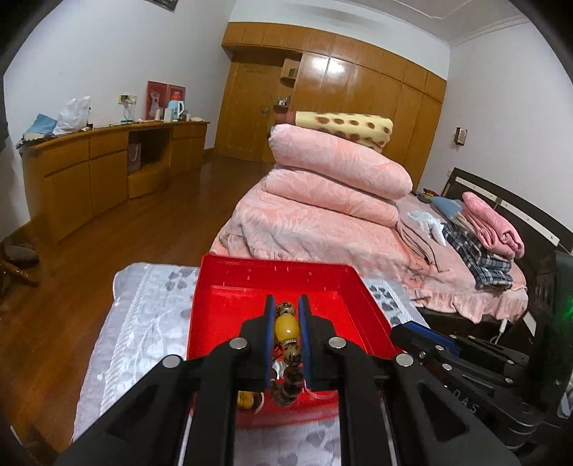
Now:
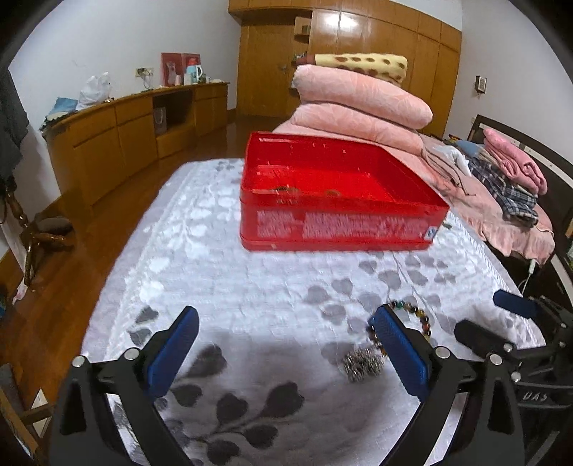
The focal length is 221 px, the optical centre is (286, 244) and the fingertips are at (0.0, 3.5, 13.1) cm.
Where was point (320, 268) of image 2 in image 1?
[267, 444]
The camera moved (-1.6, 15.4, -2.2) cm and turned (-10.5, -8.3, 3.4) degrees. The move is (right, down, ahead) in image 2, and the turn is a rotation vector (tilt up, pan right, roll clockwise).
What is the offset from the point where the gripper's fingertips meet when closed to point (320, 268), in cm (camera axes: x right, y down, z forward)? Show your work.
In image 1: (267, 444)
Lens distortion: too large to triangulate
Estimated depth ≈ 21.5 cm
Right of the camera = (x - centre x) · depth / focal length = (320 - 286) · 21.5 / 221 = 3.3 cm
Down from the camera = (y - centre y) · depth / focal length = (268 - 244) · 21.5 / 221 = 2.3 cm
From the fingertips = (right, down, depth) - fingertips = (3.3, 2.3, 21.5) - (0.0, 3.5, 13.1) = (3.3, -1.2, 8.4) cm
Between the fingers? no
